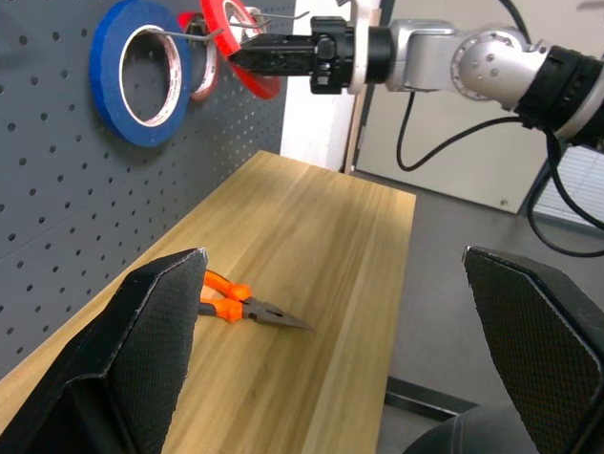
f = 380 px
Q1. distance from camera to point (380, 56)? Answer in centimetres. No need to be exact.
A1. 32 cm

Q2. Is point (79, 247) at a shallower depth than point (216, 227)? Return a boolean.
A2. True

Q3. Tell me the distance from the viewpoint to point (297, 375). Answer in centimetres. No need to be exact.
A3. 34 cm

Q4. For this image, is the camera closer to point (510, 31) or not, when compared with point (375, 360)? Return a boolean.
A4. True

